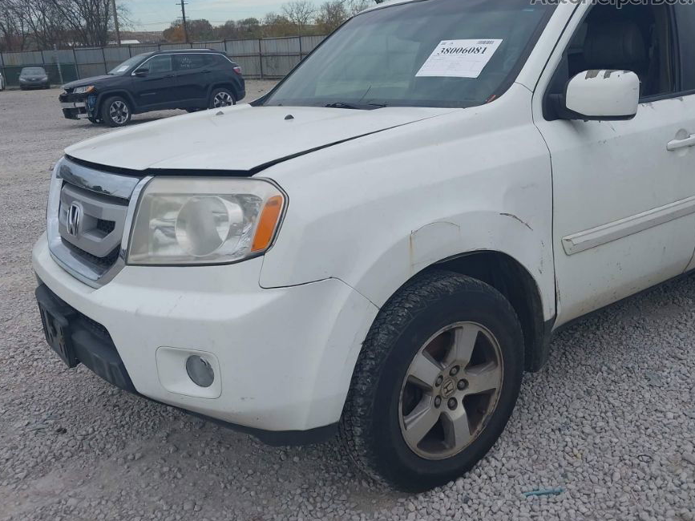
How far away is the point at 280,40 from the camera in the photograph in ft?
101

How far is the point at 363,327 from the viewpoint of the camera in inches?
80.0

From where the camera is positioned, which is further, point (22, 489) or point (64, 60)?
point (64, 60)

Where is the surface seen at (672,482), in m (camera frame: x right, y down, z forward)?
(1.15, 0.79, 2.38)

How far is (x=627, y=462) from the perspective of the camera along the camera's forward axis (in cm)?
251

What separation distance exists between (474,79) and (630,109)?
23.0 inches

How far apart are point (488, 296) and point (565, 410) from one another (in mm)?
876

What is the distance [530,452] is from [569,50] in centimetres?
163

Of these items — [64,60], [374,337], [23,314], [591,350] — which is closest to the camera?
[374,337]

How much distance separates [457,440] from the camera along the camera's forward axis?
240cm

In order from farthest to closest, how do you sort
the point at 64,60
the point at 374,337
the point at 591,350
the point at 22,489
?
the point at 64,60
the point at 591,350
the point at 22,489
the point at 374,337

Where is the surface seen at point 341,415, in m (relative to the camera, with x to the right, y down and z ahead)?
(-0.02, 0.49, 2.14)

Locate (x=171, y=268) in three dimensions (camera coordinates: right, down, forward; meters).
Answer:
(-0.53, 0.02, 2.02)

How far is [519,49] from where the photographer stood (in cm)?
262

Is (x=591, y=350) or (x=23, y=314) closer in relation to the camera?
(x=591, y=350)

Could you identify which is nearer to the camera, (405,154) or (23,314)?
(405,154)

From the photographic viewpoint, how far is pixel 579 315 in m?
2.82

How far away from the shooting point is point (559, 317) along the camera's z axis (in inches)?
105

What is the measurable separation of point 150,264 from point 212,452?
102 centimetres

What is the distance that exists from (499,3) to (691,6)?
3.39ft

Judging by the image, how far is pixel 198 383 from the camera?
203 centimetres

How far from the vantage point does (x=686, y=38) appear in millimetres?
3140

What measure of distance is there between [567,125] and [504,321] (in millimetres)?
810
